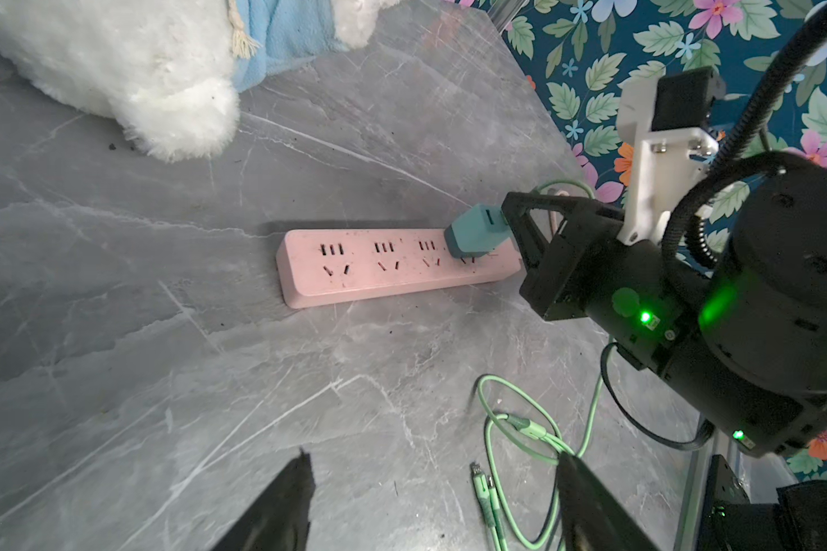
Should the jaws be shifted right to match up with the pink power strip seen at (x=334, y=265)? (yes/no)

No.

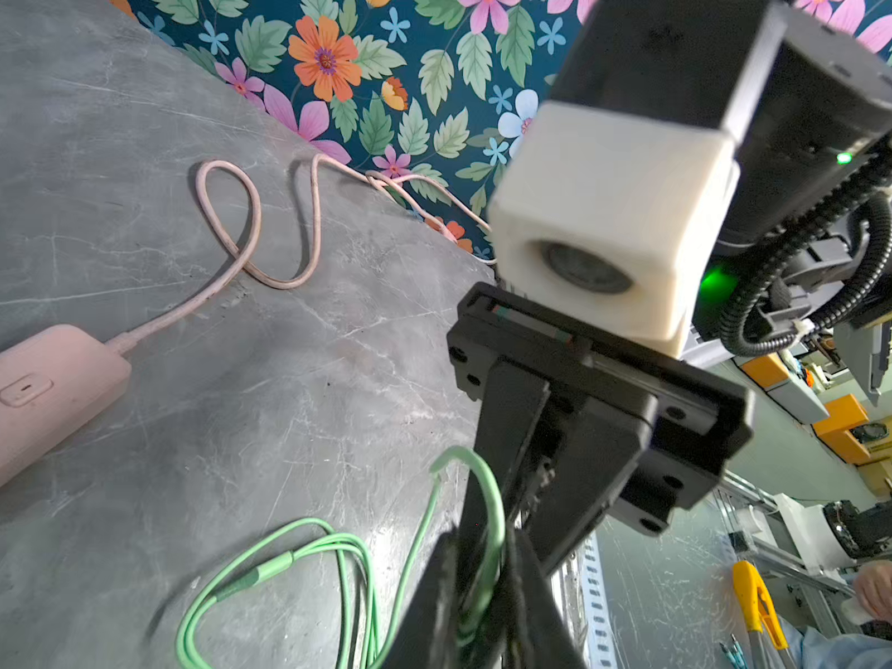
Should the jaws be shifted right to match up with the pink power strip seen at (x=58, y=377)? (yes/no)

No.

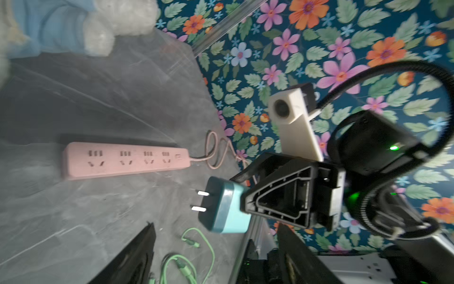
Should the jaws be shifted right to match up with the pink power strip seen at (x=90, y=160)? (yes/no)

No.

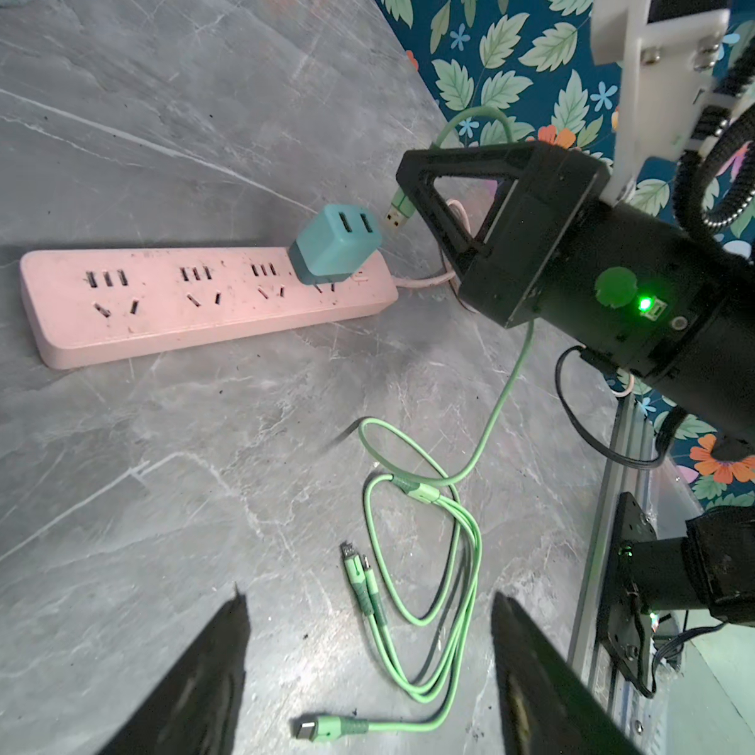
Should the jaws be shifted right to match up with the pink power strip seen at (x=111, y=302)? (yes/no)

No.

